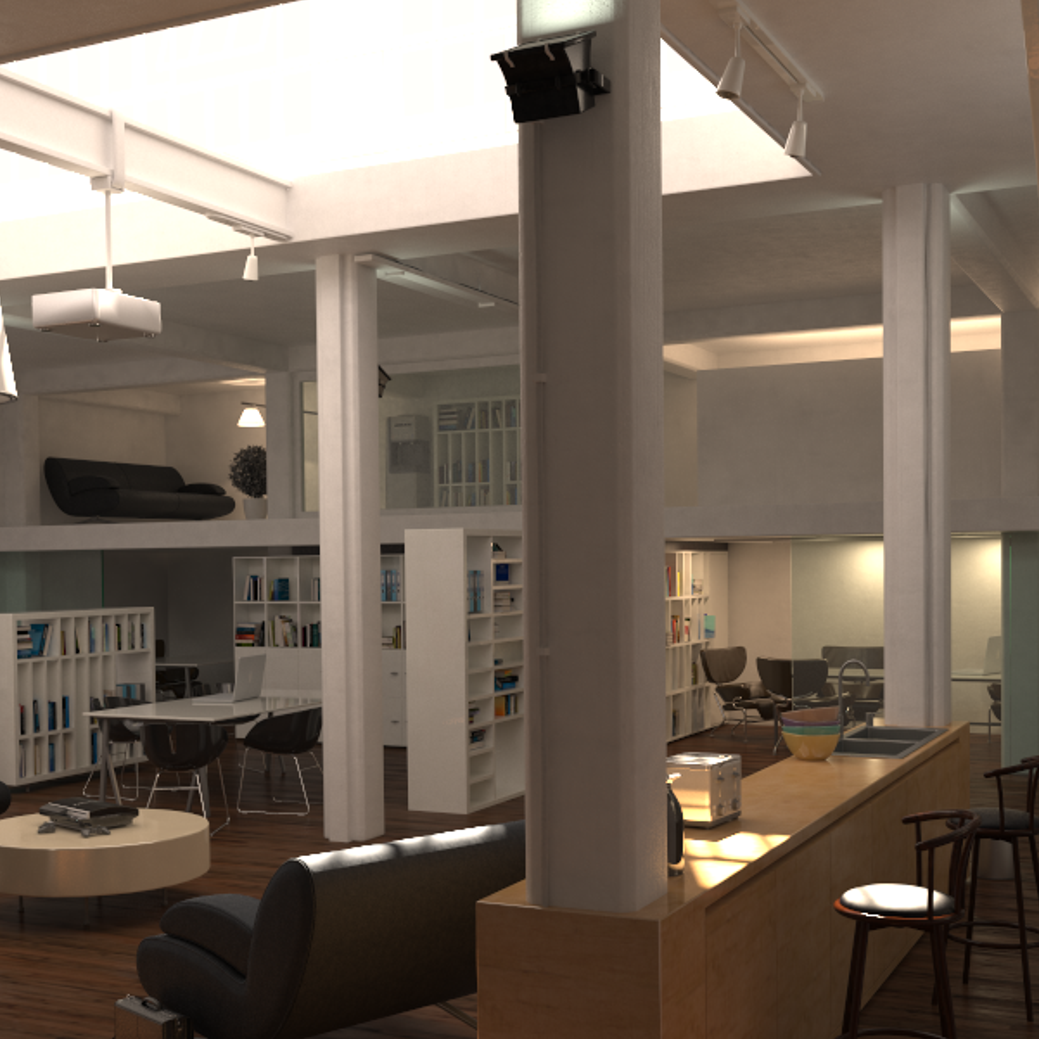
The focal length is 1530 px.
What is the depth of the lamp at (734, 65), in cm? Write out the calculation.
Edges: (741, 21), (720, 96)
Actual size ≈ 37.3 cm
Apparent size = sqrt((741 - 720)^2 + (96 - 21)^2) = 78 px
Distance = focal length * actual size / apparent size = 1530 * 37.3 / 78 = 731.7 cm
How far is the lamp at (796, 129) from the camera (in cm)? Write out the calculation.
Edges: (801, 91), (785, 154)
Actual size ≈ 35.5 cm
Apparent size = sqrt((801 - 785)^2 + (154 - 91)^2) = 65 px
Distance = focal length * actual size / apparent size = 1530 * 35.5 / 65 = 835.6 cm
